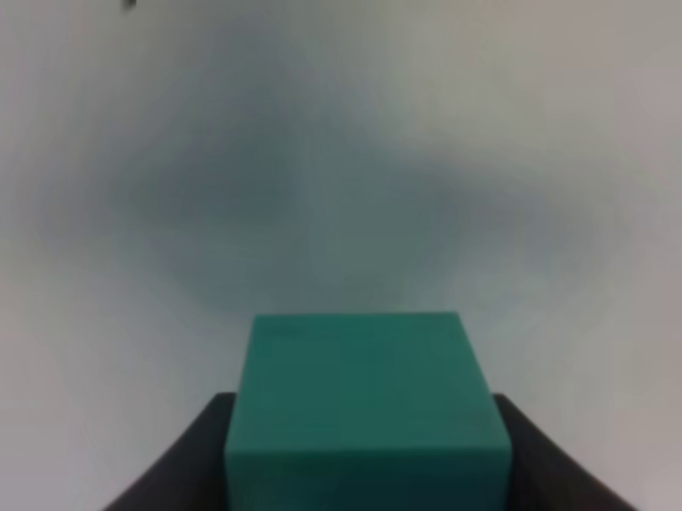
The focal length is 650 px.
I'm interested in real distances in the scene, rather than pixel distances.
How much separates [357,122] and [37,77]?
90 mm

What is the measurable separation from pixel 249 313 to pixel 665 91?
137mm

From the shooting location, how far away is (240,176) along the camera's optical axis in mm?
191

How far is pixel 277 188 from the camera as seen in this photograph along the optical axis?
19.2 centimetres

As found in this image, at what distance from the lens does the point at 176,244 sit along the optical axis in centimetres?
19.7

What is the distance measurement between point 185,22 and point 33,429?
0.143 meters

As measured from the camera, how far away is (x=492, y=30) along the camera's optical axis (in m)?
0.176

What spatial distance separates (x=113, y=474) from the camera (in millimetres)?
225

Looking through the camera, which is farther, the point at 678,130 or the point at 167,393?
the point at 167,393

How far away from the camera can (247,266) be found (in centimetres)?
20.0

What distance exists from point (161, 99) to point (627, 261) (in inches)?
5.66

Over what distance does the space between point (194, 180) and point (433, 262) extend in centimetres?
7.5

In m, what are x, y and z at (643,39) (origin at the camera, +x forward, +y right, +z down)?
(0.176, 0.081, -0.057)

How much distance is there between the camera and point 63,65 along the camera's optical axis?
7.10 inches

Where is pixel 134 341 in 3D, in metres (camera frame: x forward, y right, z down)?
(0.207, -0.065, 0.028)

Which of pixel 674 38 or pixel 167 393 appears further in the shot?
pixel 167 393

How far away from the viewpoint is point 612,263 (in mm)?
195

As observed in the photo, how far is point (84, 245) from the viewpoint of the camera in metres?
0.197

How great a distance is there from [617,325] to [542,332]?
23 millimetres

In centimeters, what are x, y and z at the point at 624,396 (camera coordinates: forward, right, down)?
(20.9, 9.1, 4.6)
